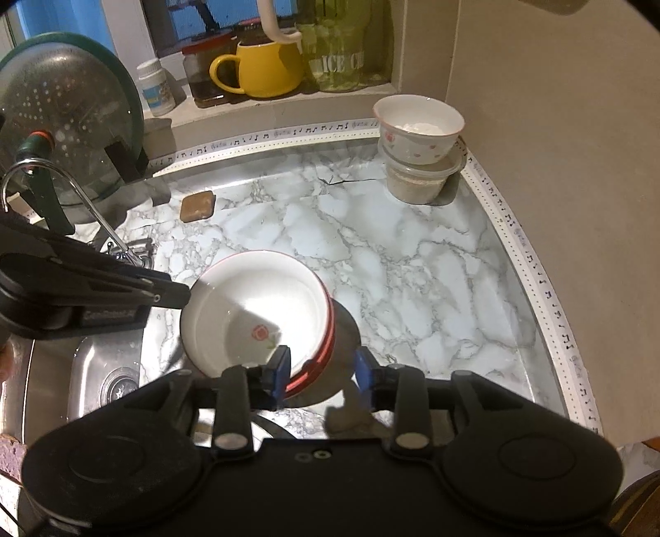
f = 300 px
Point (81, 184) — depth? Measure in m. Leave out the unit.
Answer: 0.368
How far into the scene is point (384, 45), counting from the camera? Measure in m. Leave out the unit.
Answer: 0.346
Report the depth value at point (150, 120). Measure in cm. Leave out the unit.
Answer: 38.0
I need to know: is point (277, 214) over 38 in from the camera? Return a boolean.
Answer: False
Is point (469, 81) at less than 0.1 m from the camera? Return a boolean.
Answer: False
